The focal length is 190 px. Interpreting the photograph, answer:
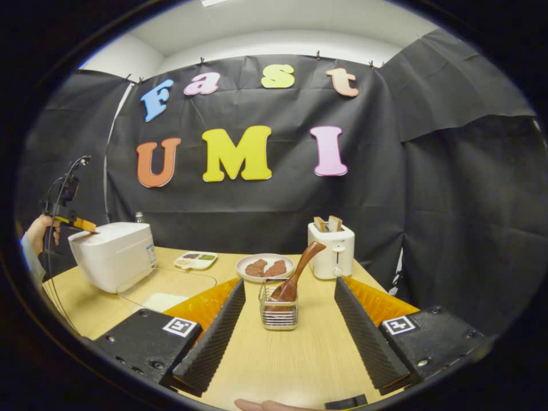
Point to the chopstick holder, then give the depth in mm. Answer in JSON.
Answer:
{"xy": [278, 314], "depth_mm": 294}

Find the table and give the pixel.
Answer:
(283, 359)

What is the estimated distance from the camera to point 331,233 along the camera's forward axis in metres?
0.541

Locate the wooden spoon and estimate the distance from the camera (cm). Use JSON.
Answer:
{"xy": [298, 271], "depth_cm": 34.6}

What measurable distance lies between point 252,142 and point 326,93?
1.842 ft

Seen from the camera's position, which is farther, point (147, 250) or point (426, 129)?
point (426, 129)

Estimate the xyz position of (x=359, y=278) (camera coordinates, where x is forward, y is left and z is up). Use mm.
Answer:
(500, -271, -268)

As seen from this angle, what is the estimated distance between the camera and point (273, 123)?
882 millimetres

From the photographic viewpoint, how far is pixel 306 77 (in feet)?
2.829

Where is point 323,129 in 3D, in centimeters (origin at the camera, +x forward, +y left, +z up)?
(87.2, -25.5, 46.0)

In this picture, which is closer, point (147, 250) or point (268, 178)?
point (147, 250)

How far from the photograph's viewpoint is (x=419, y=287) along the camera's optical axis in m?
0.663

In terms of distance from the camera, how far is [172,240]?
0.906 meters

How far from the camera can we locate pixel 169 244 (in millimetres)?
904

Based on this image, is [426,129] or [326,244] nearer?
[326,244]

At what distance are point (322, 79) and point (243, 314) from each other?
1338 millimetres

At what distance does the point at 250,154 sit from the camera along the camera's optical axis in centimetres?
89.0

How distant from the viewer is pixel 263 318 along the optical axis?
304 mm

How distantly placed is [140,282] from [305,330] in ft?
1.814

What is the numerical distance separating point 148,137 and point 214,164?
0.474 m
